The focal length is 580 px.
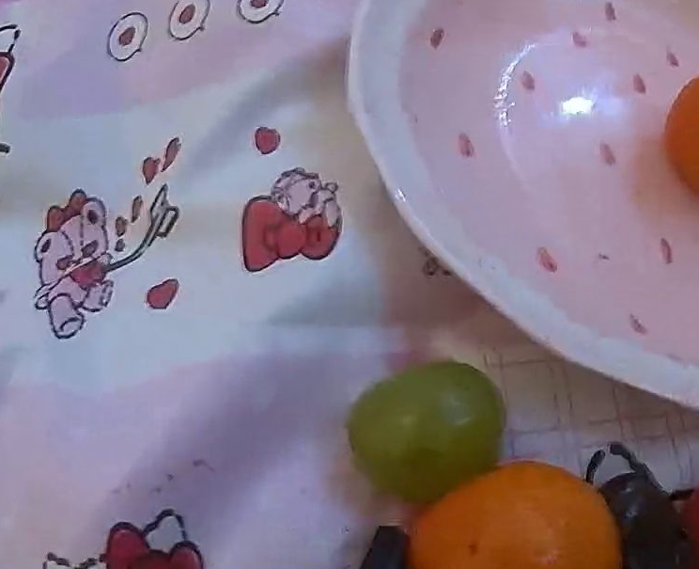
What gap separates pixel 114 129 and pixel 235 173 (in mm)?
45

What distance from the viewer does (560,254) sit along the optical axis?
0.15m

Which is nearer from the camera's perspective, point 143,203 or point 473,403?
point 473,403

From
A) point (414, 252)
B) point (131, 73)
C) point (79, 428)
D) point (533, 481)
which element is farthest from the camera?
point (131, 73)

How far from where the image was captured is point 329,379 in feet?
0.43

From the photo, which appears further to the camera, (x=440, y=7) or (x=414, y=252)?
(x=440, y=7)

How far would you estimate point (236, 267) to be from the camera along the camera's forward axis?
142 millimetres

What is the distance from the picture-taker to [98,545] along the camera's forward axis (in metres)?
0.11

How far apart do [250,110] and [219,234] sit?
0.128 ft

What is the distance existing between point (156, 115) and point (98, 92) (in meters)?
0.02

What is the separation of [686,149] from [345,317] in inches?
4.38

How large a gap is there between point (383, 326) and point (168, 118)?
0.09 metres

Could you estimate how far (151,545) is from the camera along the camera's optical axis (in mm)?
111

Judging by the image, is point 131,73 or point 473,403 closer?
point 473,403

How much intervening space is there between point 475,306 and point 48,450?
0.11 m

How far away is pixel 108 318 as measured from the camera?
13.9 centimetres

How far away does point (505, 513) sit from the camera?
91 millimetres

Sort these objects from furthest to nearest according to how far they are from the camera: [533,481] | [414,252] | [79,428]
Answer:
[414,252]
[79,428]
[533,481]

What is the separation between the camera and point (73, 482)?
0.11m

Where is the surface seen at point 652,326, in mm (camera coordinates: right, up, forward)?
(80, -9, 139)

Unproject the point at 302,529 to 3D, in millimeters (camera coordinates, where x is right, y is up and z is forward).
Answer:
(-12, -52, 118)

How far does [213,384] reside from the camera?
12.4 cm

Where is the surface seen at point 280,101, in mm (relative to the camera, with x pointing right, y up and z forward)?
(-22, 53, 162)
